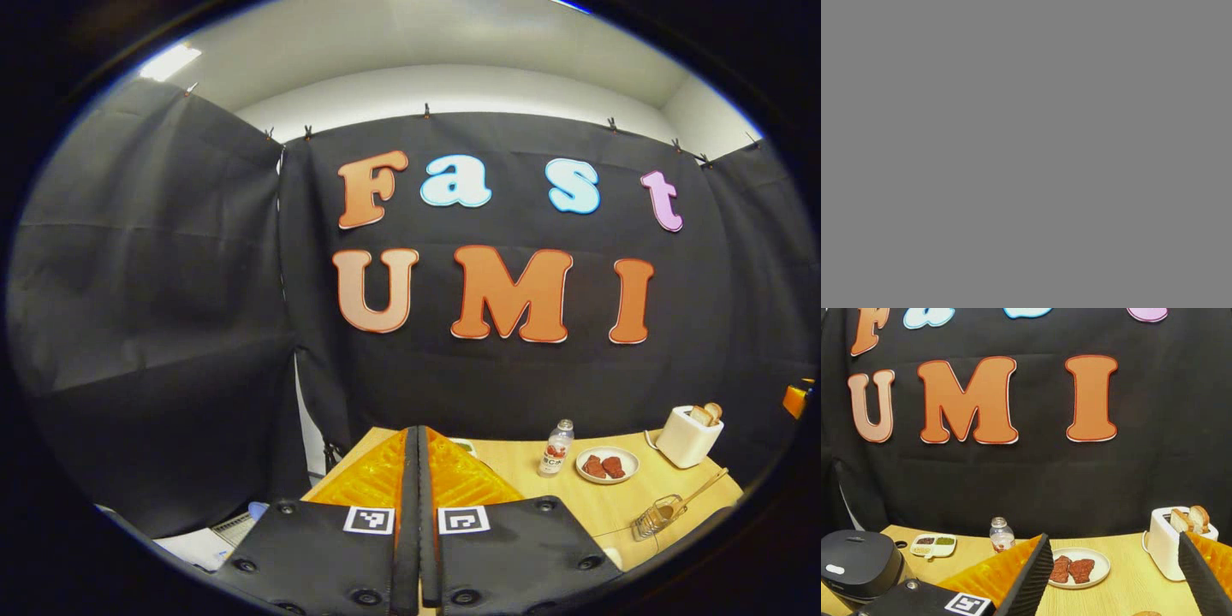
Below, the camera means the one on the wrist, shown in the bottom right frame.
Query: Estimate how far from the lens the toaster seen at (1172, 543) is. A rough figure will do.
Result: Looks like 49 cm.
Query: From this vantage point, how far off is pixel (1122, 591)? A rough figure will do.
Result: 54 cm, roughly.
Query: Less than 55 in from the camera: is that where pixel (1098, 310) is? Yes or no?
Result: Yes
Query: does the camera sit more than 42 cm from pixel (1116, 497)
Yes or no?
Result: Yes
